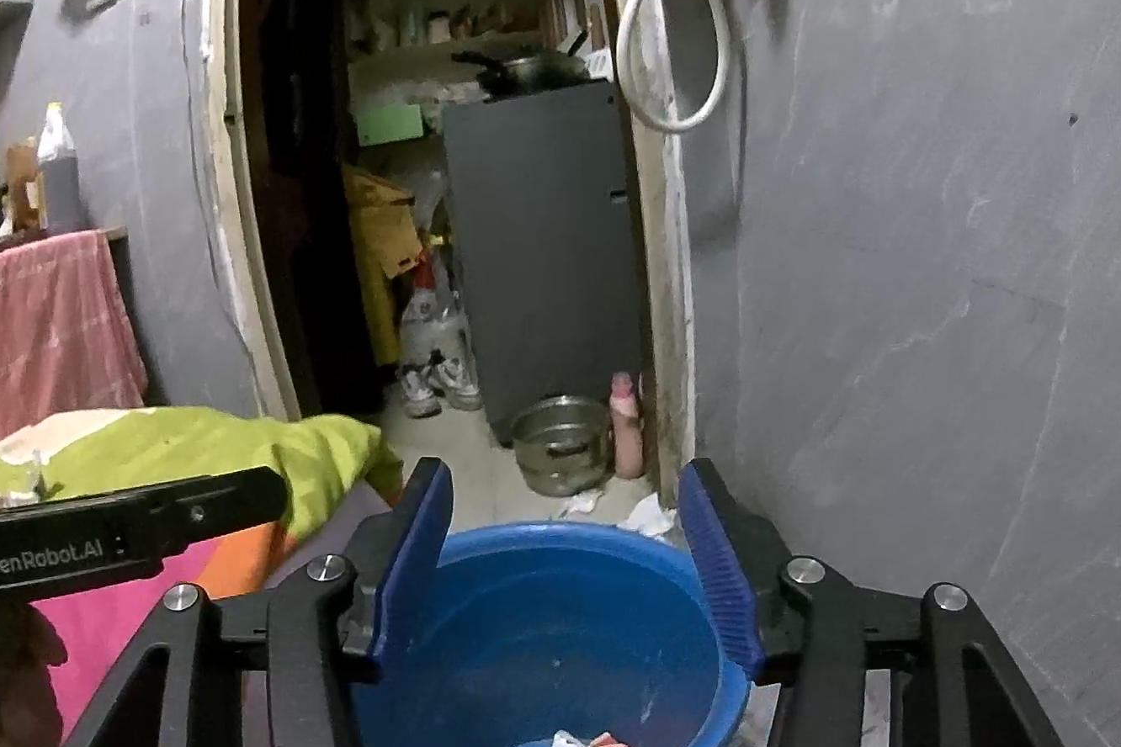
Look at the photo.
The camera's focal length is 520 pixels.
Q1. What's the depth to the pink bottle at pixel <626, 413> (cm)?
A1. Roughly 108cm

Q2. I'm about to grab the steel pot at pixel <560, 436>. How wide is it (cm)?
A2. Roughly 21cm

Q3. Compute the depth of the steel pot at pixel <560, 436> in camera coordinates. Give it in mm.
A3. Roughly 1120mm

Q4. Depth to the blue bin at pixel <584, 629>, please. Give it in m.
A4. Roughly 0.39m

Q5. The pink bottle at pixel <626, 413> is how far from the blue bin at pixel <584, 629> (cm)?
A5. Roughly 71cm

